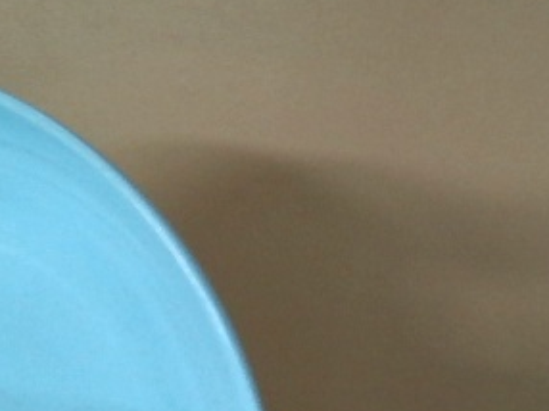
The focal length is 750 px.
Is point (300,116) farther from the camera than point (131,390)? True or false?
True
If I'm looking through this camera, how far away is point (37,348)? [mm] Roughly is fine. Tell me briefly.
Point (37,348) is at a depth of 186 mm.
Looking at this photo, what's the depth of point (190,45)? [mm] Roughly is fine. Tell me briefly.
Point (190,45) has a depth from the camera of 319 mm.
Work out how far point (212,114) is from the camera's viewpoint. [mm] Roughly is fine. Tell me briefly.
The range from the camera to point (212,114) is 321 mm.
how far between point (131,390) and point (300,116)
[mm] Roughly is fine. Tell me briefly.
The real-world distance between point (131,390) and point (300,116) is approximately 166 mm.
